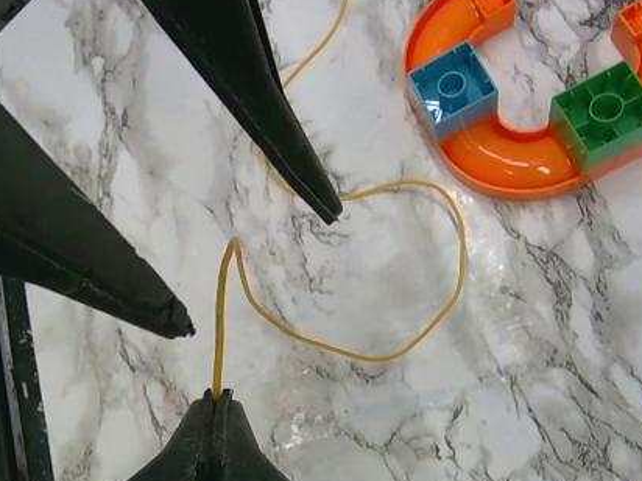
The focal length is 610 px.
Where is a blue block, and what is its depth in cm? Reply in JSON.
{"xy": [452, 87], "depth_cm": 29.6}
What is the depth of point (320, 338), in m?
0.331
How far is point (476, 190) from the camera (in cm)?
31.1
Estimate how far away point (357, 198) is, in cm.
33.6
